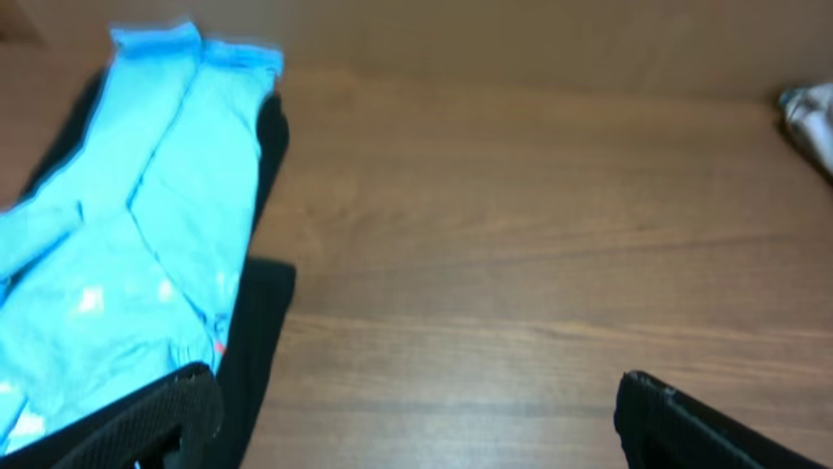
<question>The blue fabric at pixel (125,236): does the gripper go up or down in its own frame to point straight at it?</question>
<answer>Down.</answer>
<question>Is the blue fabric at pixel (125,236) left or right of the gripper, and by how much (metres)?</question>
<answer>0.258 metres to the left.</answer>
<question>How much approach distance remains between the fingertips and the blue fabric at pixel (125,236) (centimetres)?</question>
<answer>26.1 centimetres.</answer>
